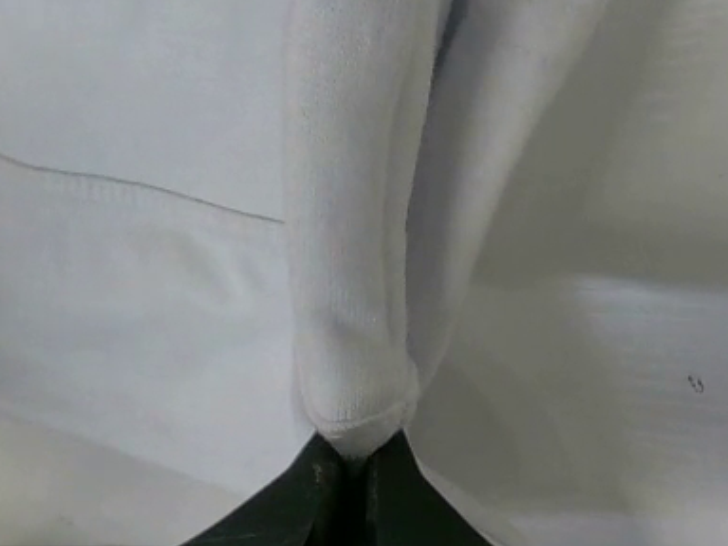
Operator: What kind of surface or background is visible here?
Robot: A pale, whitish surface
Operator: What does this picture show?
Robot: A close-up of dark gripper jaws pinching a fold of white fabric, with more pale material around it.
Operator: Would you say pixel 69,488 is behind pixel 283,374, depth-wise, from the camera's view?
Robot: Yes.
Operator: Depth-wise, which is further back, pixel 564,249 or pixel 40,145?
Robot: Pixel 40,145.
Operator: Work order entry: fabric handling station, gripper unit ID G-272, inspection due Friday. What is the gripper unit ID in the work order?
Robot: G-272
